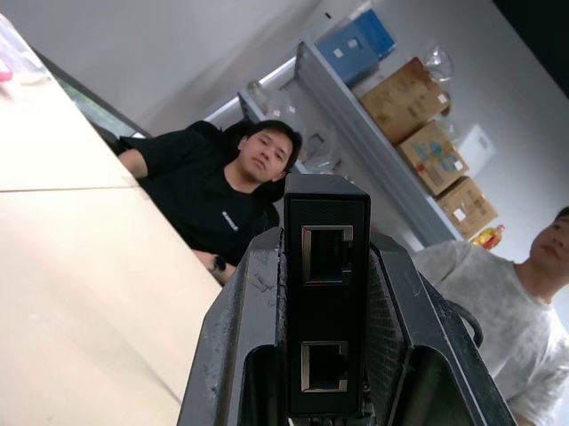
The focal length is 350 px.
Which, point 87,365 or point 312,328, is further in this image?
point 87,365

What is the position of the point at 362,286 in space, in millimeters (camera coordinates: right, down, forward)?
(18, 17, 82)

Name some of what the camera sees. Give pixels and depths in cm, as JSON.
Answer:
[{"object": "small black box", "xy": [325, 301], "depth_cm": 8.2}]

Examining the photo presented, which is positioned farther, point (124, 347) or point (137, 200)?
point (137, 200)

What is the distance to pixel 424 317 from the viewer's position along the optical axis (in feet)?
0.208

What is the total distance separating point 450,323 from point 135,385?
314 millimetres

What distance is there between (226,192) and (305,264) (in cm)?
101.3

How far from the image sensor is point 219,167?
108.3 cm

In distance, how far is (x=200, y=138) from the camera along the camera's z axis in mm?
1090

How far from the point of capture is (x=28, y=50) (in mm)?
678

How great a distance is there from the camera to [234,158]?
1121 mm

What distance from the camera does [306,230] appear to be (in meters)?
0.082

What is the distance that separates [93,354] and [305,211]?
11.08 inches

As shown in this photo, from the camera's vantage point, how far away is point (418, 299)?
6.7 centimetres

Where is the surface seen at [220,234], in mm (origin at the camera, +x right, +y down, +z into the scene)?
(-193, 62, 1058)

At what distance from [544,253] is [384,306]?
1.063 meters

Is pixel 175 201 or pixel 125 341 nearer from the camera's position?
pixel 125 341

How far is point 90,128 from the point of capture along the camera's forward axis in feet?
2.330
